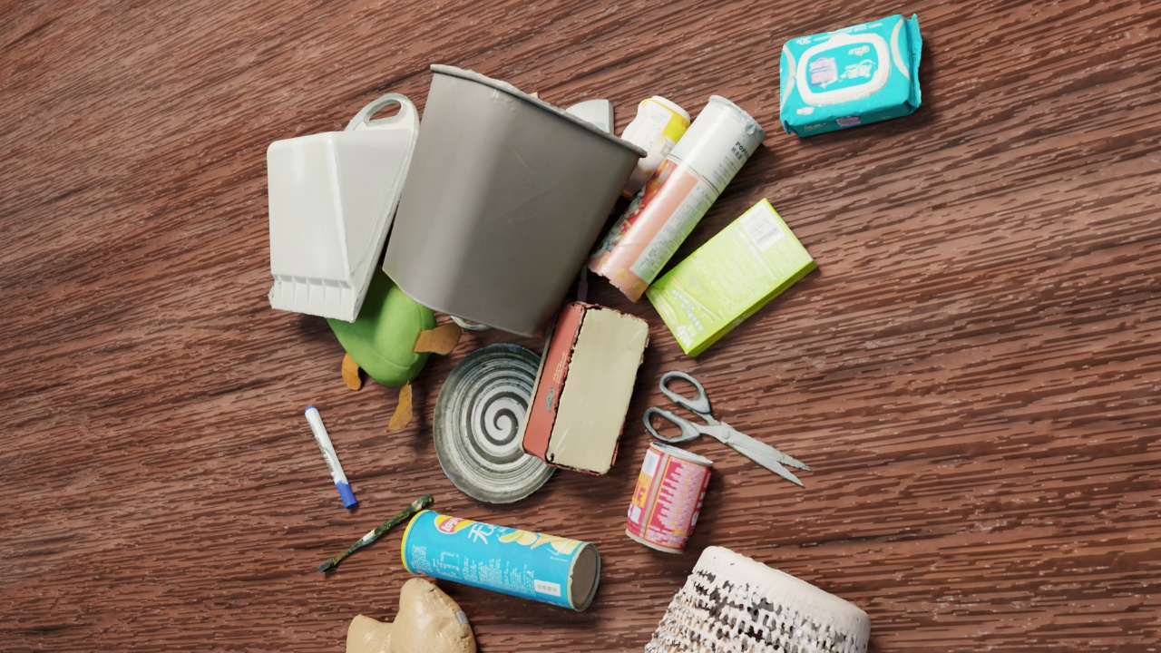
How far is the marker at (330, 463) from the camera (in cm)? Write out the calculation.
Edge pixels: (308, 406), (352, 508)
Physical span parallel to the image plane: about 14.0 cm
Span in the image = sqrt((352 - 308)^2 + (508 - 406)^2) = 111 px
Focal length: about 830 px
Distance = focal length * physical span / span in the image = 830 * 14.0 / 111 = 104.7 cm
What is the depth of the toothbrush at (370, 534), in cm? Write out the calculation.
Edge pixels: (318, 572), (432, 496)
Physical span parallel to the image plane: about 16.5 cm
Span in the image = sqrt((432 - 318)^2 + (572 - 496)^2) = 137 px
Distance = focal length * physical span / span in the image = 830 * 16.5 / 137 = 100.0 cm
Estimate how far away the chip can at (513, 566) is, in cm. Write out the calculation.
Edge pixels: (403, 536), (598, 580)
Physical span parallel to the image plane: about 21.5 cm
Span in the image = sqrt((598 - 403)^2 + (580 - 536)^2) = 200 px
Distance = focal length * physical span / span in the image = 830 * 21.5 / 200 = 89.2 cm
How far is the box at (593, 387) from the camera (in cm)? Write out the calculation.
Edge pixels: (605, 306), (559, 468)
Physical span parallel to the image plane: about 17.2 cm
Span in the image = sqrt((605 - 559)^2 + (468 - 306)^2) = 168 px
Distance = focal length * physical span / span in the image = 830 * 17.2 / 168 = 85.0 cm
